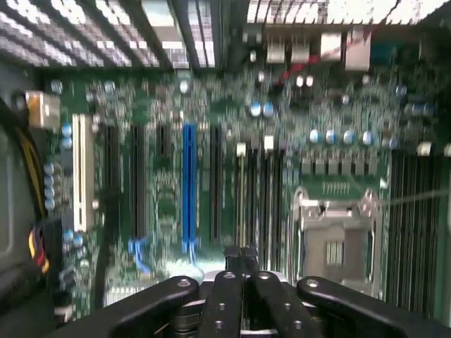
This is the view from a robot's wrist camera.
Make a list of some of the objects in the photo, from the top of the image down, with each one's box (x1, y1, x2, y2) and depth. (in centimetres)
green motherboard: [47, 63, 436, 318], 22.2 cm
black power cable: [0, 93, 47, 220], 17.2 cm
white PCI slot: [73, 114, 94, 232], 20.7 cm
blue PCIe slot: [182, 124, 197, 253], 21.4 cm
black RAM slot: [156, 124, 172, 158], 21.2 cm
black PCIe slot: [130, 125, 147, 239], 22.0 cm
black PCIe slot: [91, 125, 121, 309], 21.3 cm
black RAM slot: [209, 126, 223, 244], 21.5 cm
black RAM slot: [246, 149, 258, 246], 22.0 cm
black RAM slot: [271, 150, 284, 271], 22.2 cm
black PCIe slot: [259, 151, 273, 270], 21.6 cm
black RAM slot: [233, 157, 242, 247], 22.0 cm

